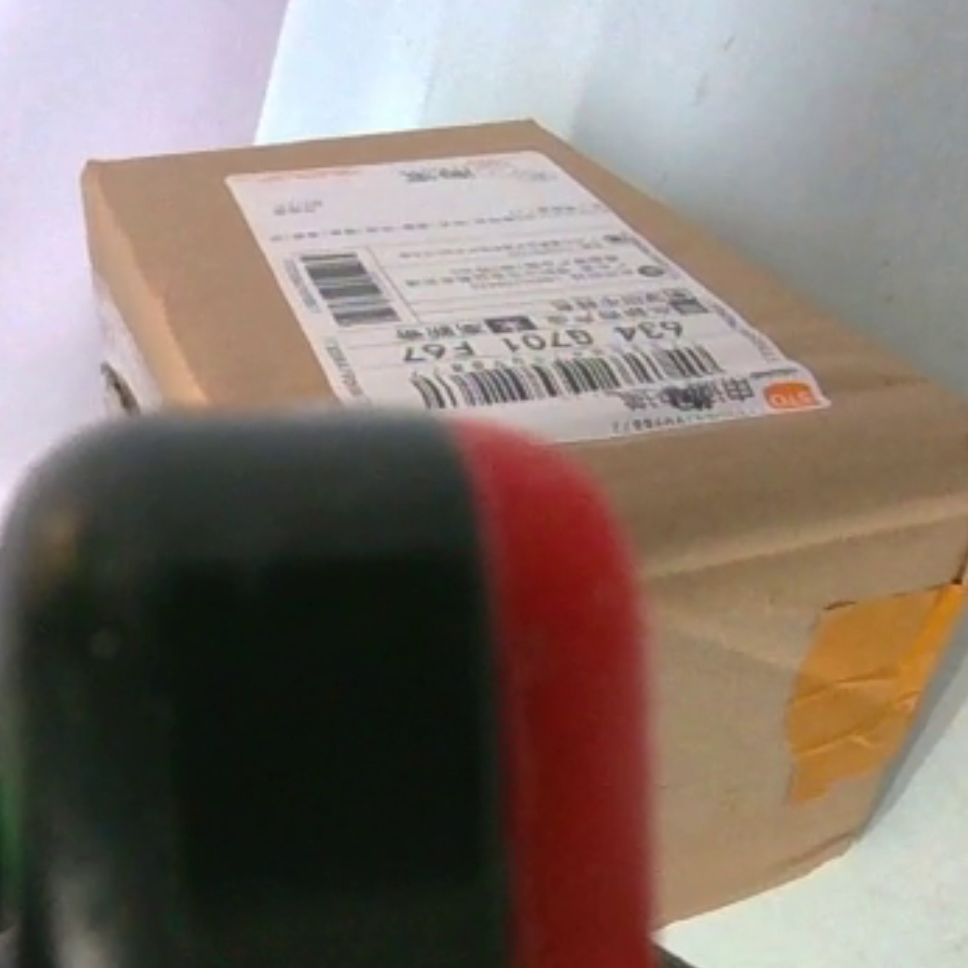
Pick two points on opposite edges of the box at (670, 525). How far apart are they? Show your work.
Real size ≈ 18.4 cm
Opposite edges: (272, 146), (901, 746)
Size in pixels = √((901 - 272)² + (746 - 146)²) = 869 px
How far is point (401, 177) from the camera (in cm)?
25.8
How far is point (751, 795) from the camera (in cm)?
21.9
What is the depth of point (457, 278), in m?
0.218
